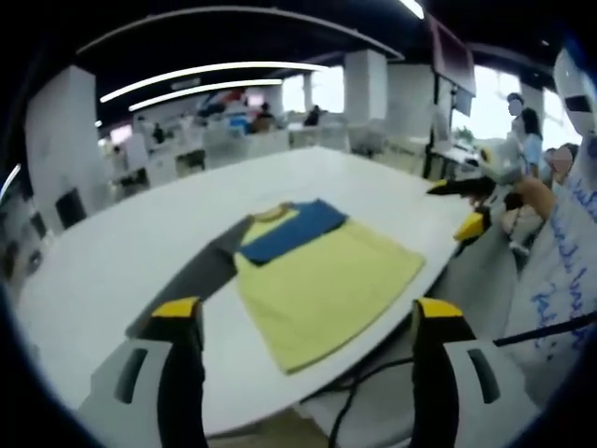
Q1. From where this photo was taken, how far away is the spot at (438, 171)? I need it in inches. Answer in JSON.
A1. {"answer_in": 76.1}

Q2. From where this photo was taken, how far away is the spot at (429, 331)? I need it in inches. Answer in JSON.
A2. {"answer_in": 2.6}

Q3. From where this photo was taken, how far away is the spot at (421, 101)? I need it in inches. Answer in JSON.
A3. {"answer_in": 144.0}

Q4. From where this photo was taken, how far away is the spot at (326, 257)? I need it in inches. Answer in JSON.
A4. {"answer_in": 16.8}

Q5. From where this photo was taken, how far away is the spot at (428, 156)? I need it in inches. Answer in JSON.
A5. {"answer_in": 37.3}

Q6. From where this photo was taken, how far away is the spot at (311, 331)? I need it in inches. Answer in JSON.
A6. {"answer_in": 10.8}

